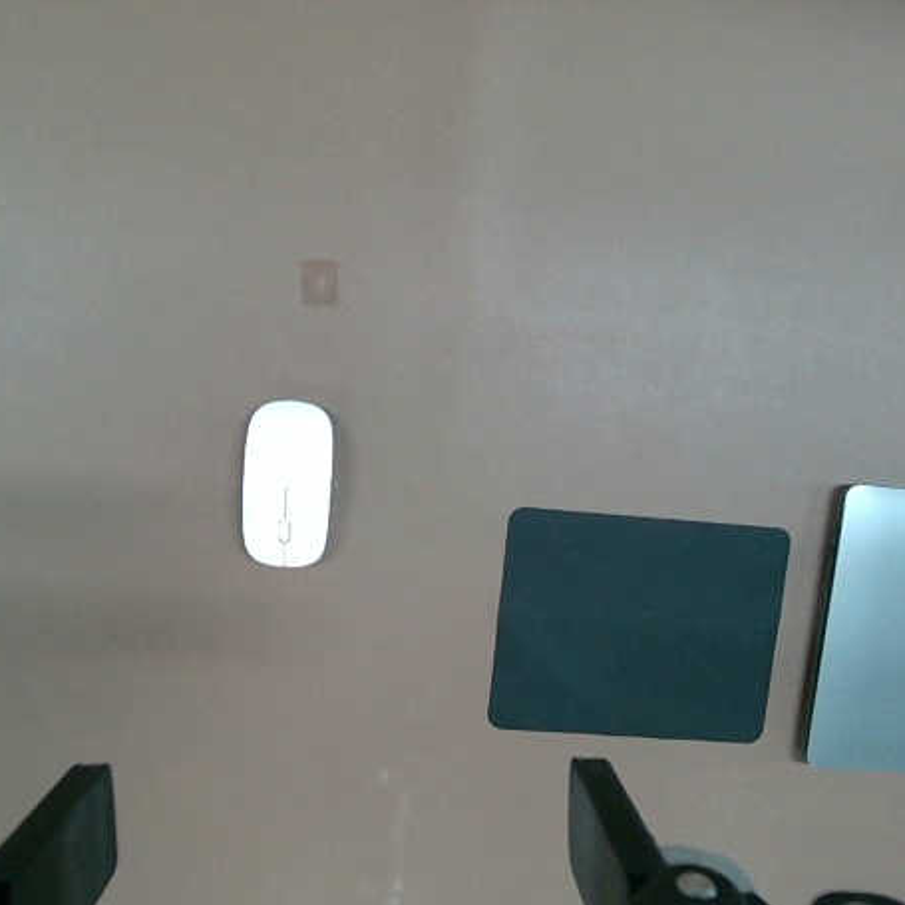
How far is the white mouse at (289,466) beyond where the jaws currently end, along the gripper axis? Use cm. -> About 35.8 centimetres
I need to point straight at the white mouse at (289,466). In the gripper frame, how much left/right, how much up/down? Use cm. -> 6.0 centimetres to the left, 4.3 centimetres up
